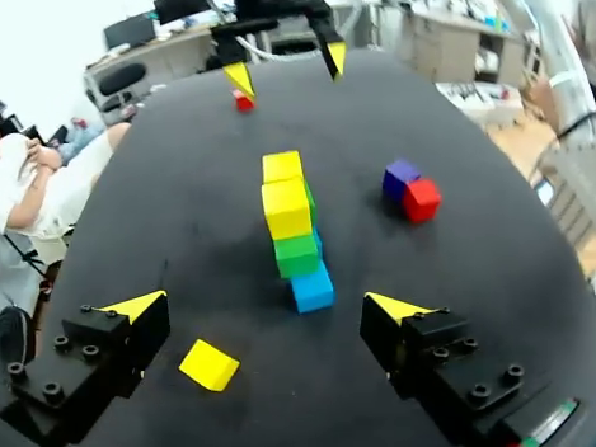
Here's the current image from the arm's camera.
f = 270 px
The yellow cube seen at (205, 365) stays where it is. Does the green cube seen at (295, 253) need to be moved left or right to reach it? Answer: left
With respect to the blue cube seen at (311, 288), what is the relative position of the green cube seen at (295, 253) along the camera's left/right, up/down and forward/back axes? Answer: left by 14mm; up by 30mm; back by 8mm
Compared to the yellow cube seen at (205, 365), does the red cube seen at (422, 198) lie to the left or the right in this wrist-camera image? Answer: right
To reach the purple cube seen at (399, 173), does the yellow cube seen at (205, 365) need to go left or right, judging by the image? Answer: right
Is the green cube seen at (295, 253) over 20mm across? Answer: yes
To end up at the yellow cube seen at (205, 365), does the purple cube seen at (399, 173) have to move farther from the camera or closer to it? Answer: closer
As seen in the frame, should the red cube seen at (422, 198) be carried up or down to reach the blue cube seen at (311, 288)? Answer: down
